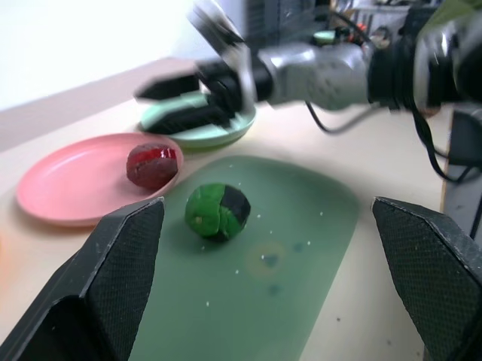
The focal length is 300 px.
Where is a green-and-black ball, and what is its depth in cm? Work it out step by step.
Location: (218, 208)
Edge pixels: (188, 202), (246, 221)
Span in the image = √((246 - 188)² + (221 - 202)²) = 61 px
Physical span ≈ 5.6 cm
Depth = focal length × physical span / span in the image = 300 × 5.6 / 61 = 27.5 cm
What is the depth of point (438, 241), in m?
0.068
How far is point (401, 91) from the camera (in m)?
0.272
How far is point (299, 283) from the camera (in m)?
0.250
